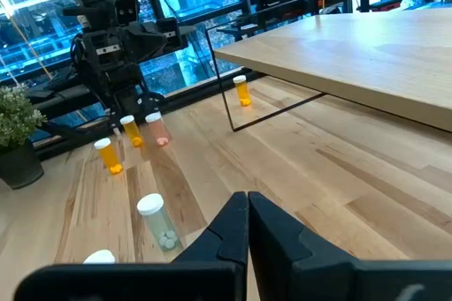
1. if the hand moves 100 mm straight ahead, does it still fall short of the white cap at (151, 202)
Yes.
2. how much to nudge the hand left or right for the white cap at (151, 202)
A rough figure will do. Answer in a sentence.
It's 83 mm left.
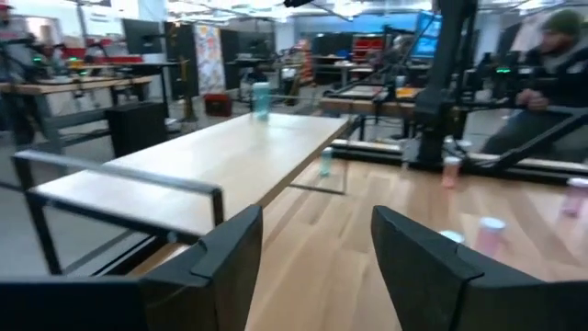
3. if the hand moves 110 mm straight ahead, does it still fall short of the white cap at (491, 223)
Yes.
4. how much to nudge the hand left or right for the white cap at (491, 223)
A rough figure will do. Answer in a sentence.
It's 225 mm right.
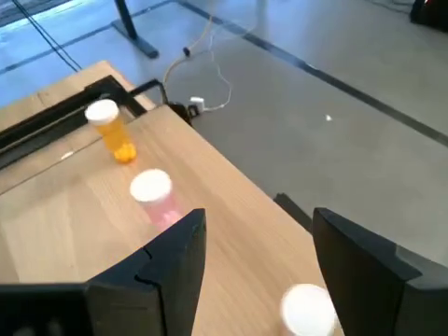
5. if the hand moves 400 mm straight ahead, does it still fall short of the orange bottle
No.
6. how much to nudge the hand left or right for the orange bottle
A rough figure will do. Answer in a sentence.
It's 123 mm left.
